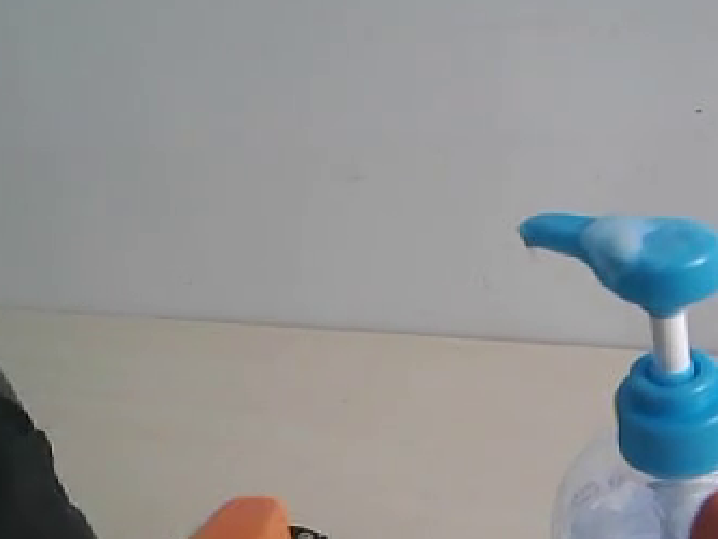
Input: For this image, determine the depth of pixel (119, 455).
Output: 70.4 cm
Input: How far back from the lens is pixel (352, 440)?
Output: 65.7 cm
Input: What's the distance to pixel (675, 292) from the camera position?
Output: 25.9 cm
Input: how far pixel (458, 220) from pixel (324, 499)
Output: 19.4 cm
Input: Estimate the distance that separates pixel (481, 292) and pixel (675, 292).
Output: 44.2 cm
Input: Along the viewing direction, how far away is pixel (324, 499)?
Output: 61.6 cm
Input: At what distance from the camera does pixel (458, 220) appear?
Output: 68.0 cm
